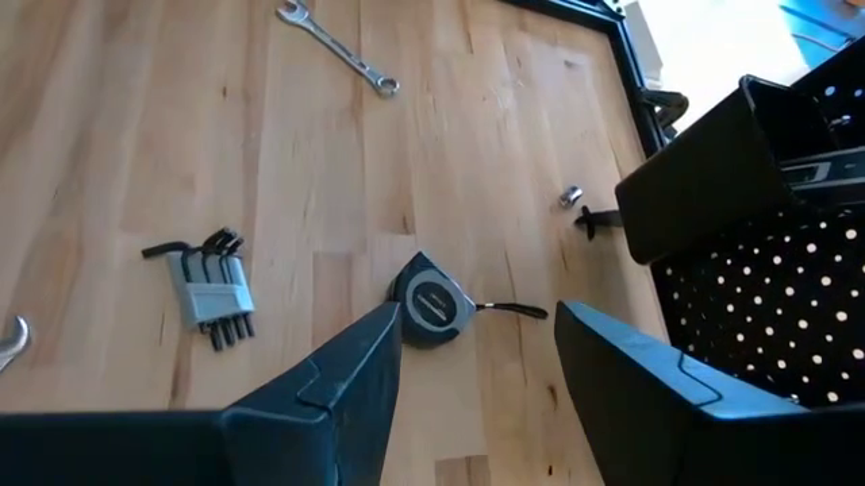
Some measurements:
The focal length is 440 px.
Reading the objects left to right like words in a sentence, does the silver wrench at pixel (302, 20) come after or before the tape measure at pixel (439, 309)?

before

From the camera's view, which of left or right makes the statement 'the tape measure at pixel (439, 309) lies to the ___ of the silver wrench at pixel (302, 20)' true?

right

